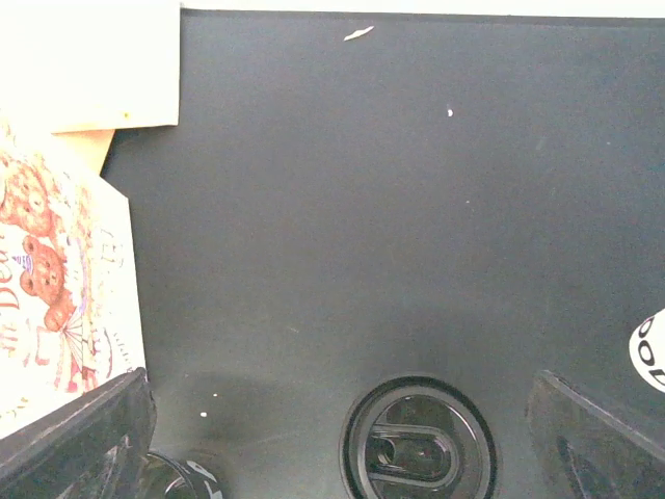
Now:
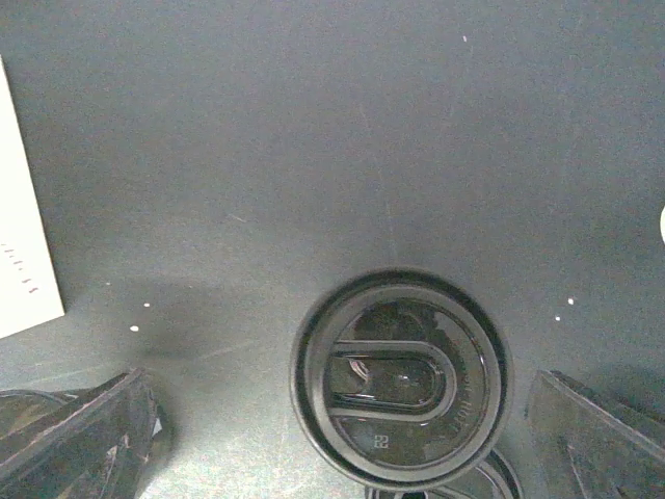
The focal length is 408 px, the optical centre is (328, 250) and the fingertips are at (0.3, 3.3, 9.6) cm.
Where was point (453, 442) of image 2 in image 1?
out of view
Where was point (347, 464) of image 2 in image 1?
out of view
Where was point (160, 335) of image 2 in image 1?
[224, 421]
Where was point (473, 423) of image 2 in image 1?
[471, 491]
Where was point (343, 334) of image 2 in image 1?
[379, 418]
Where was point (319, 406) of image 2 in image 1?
[362, 470]
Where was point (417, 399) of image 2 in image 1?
[430, 471]
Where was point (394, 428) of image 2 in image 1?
[414, 492]
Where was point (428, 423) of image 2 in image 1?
[439, 489]
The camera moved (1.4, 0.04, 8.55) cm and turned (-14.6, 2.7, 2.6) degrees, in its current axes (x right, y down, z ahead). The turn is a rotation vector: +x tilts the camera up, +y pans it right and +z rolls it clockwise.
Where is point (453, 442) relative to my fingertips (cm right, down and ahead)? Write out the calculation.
Match in image 1: out of view, so can't triangulate
Depth ~ 14.8 cm
Right of the camera = (x - centre x) * depth / focal length = (453 - 328) * 14.8 / 408 = 4.5 cm
Down from the camera = (y - centre y) * depth / focal length = (442 - 250) * 14.8 / 408 = 7.0 cm
From the fingertips = (right, down, depth) - fingertips = (4.5, 7.0, 14.8) - (0.3, 3.3, 9.6) = (4.2, 3.7, 5.2) cm
If I closed now, would that point be between the fingertips? no
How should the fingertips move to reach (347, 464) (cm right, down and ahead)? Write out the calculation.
Match in image 1: out of view, so can't triangulate
Depth ~ 15.8 cm
Right of the camera = (x - centre x) * depth / focal length = (347 - 328) * 15.8 / 408 = 0.7 cm
Down from the camera = (y - centre y) * depth / focal length = (464 - 250) * 15.8 / 408 = 8.3 cm
From the fingertips = (right, down, depth) - fingertips = (0.7, 8.3, 15.8) - (0.3, 3.3, 9.6) = (0.4, 5.0, 6.2) cm
If I closed now, would that point be between the fingertips? no
